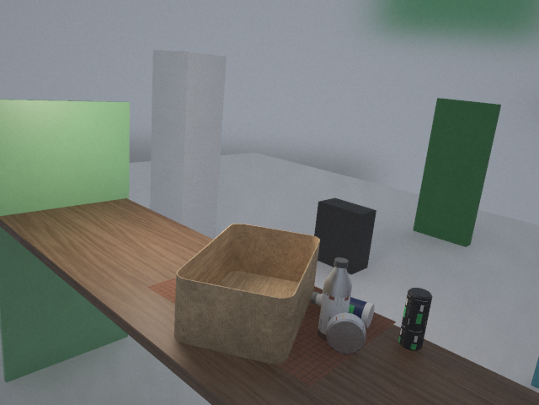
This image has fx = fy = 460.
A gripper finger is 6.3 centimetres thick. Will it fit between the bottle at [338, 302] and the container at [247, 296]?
No
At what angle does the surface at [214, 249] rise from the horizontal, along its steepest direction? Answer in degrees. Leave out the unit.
90
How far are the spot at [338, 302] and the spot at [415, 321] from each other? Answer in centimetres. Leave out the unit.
17.4
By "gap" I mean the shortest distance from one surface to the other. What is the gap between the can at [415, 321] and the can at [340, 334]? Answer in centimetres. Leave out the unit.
9.7
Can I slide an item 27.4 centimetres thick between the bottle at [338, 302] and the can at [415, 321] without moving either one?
No
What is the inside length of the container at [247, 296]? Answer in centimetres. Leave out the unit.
39.6
